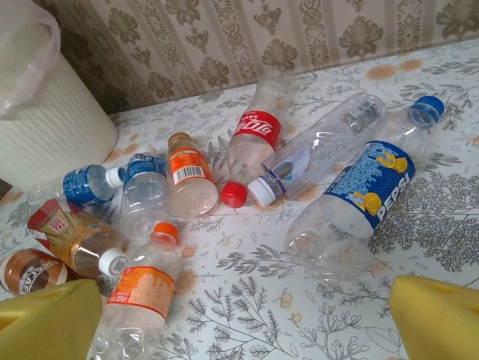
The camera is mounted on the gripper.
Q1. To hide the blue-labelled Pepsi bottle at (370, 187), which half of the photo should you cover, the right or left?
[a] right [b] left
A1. a

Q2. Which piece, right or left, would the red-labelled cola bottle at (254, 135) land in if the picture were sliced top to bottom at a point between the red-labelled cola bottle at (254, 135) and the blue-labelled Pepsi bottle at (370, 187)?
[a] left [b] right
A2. a

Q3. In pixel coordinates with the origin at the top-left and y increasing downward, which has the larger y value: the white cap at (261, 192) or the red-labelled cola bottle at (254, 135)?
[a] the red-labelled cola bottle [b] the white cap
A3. b

